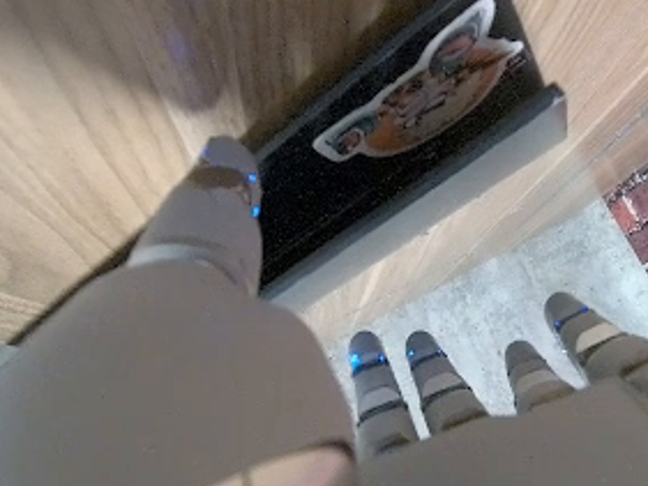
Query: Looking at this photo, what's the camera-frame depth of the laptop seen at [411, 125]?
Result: Approx. 20.3 cm.
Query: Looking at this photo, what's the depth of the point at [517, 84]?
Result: Approx. 21.4 cm.
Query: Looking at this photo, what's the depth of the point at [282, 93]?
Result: Approx. 16.6 cm.
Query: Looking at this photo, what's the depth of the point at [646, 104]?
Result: Approx. 41.2 cm.
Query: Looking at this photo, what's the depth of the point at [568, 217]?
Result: Approx. 92.7 cm.
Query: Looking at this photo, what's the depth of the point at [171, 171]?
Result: Approx. 17.9 cm.
